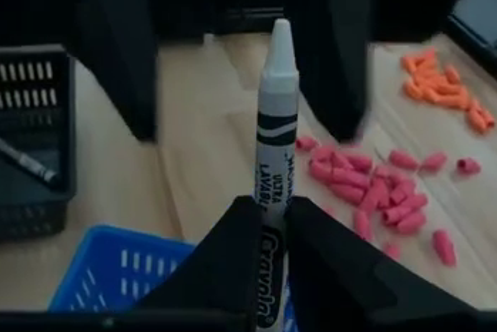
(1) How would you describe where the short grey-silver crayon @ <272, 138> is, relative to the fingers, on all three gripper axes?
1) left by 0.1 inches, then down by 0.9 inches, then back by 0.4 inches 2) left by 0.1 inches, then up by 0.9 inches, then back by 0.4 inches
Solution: 2)
